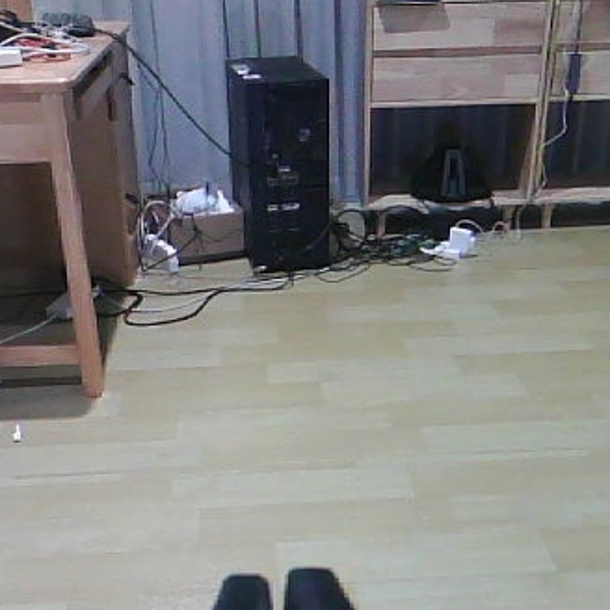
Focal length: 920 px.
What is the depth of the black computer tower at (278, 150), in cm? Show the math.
True span ≈ 66.0 cm
Edges: (278, 58), (278, 268)
Span in the image = 268 − 58 = 210 px
Distance from the camera = focal length × true span ÷ span in the image = 920 × 66.0 ÷ 210 = 289.1 cm
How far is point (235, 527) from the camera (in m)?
1.71
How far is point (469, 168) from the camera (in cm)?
317.4
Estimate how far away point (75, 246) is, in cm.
201.8
